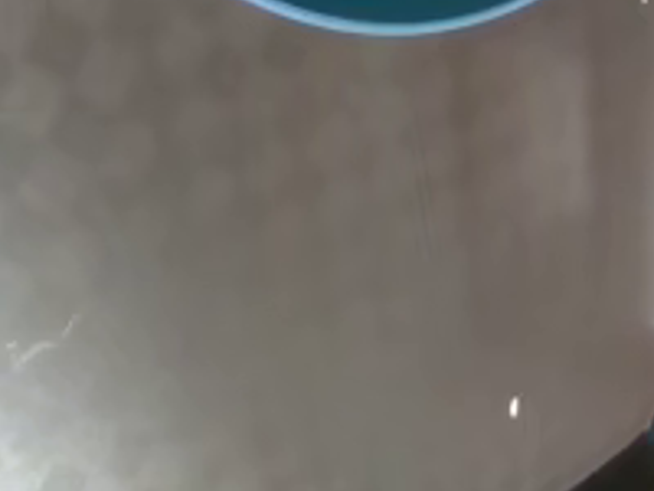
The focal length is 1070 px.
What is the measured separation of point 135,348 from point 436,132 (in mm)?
98

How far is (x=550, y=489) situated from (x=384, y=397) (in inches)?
3.95

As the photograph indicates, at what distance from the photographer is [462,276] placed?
30.6 centimetres

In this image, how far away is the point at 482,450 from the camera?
339mm

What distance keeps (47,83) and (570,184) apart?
0.572 ft

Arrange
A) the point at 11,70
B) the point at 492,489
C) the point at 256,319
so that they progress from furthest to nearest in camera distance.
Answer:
1. the point at 492,489
2. the point at 256,319
3. the point at 11,70

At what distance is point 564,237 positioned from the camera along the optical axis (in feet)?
1.082

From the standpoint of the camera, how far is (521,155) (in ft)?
1.003

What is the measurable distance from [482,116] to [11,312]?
0.455 feet

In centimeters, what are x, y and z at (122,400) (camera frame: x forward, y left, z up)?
(24.2, 4.8, -3.6)

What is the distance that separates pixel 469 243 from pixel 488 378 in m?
0.048

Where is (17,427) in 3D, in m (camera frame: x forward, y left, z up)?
(0.225, 0.067, -0.039)

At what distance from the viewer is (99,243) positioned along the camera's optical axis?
0.736 feet

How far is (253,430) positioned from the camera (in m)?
0.272

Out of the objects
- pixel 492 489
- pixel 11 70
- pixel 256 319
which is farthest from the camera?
pixel 492 489

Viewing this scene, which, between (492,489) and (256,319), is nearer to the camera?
(256,319)

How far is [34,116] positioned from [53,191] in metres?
0.017

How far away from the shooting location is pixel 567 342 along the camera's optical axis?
1.144ft

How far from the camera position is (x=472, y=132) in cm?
29.0

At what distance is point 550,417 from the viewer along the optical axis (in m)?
0.357

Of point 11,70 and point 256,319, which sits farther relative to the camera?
point 256,319

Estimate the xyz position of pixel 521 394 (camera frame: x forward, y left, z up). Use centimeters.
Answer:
(34.2, -6.0, -4.6)

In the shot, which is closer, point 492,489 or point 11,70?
point 11,70
